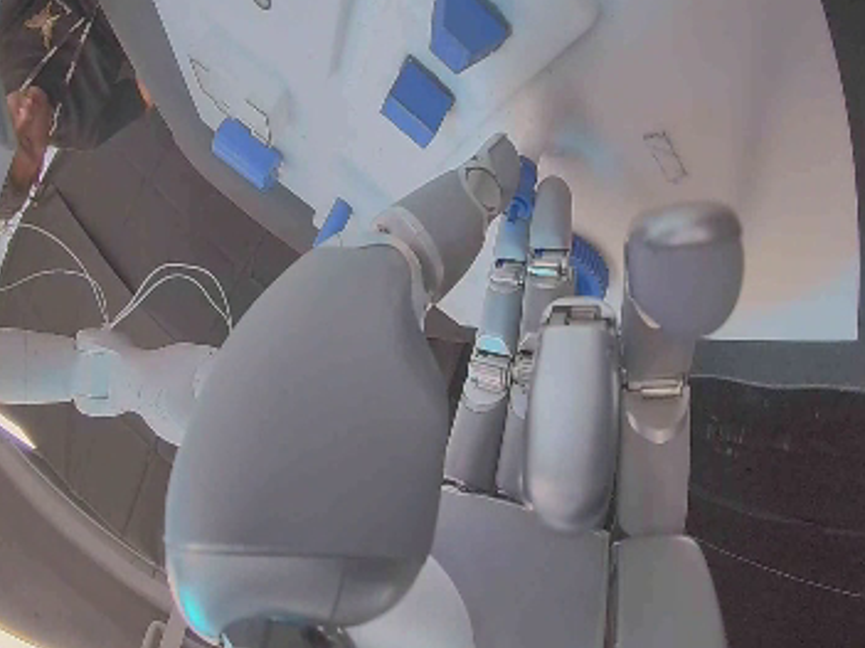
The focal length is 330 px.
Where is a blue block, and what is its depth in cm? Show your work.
Location: (464, 25)
Opposite edges: (437, 2), (488, 53)
Apparent size = √((488 - 437)² + (53 - 2)²) = 72 px
Real size ≈ 1.8 cm
Distance from the camera = focal length · real size / apparent size = 330 · 1.8 / 72 = 8.2 cm
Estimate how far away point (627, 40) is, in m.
0.074
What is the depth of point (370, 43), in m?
0.118
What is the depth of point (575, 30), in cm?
7.5
